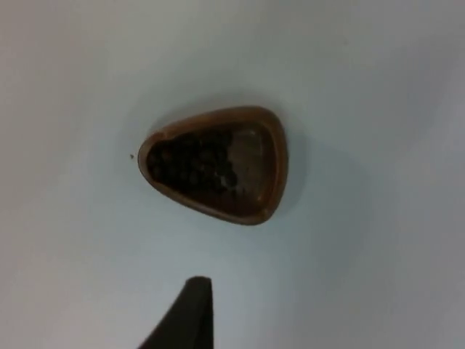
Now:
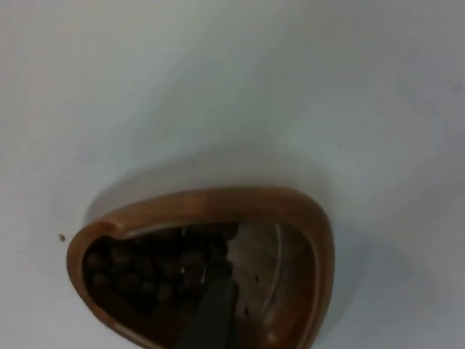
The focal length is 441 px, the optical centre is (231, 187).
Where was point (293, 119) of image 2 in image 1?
[259, 71]
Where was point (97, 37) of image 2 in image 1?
[144, 36]
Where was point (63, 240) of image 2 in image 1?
[132, 157]
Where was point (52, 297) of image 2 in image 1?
[127, 194]
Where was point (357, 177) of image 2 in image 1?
[302, 102]
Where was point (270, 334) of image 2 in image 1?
[259, 197]
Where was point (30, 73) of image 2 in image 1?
[108, 60]
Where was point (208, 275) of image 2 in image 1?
[219, 169]
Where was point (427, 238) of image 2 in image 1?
[351, 136]
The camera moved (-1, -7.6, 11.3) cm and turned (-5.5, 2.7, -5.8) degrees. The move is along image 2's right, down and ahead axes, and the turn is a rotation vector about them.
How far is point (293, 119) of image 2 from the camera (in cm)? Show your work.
In image 1: (259, 71)
Lens distortion: small
With the camera's turn undone = (259, 71) rotated by (5.5, -2.7, 5.8) degrees = (253, 27)
Parallax in y = 27 − 119 = -92 px
Pixels from centre = 27 − 187 = -160 px
Depth = (focal length × move down − pixels from centre × move ahead) ÷ parallax = (441 × (-7.6) − (-160) × 11.3) ÷ (-92) = (-3351.6 − (-1808)) ÷ (-92) = -1543.6 ÷ (-92) = 16.8 cm
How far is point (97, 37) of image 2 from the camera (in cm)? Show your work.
In image 1: (144, 36)
Lens distortion: small
With the camera's turn undone = (144, 36) rotated by (5.5, -2.7, 5.8) degrees = (137, -24)
Parallax in y = -24 − 37 = -61 px
Pixels from centre = -24 − 187 = -211 px
Depth = (focal length × move down − pixels from centre × move ahead) ÷ parallax = (441 × (-7.6) − (-211) × 11.3) ÷ (-61) = (-3351.6 − (-2384.3)) ÷ (-61) = -967.3 ÷ (-61) = 15.9 cm
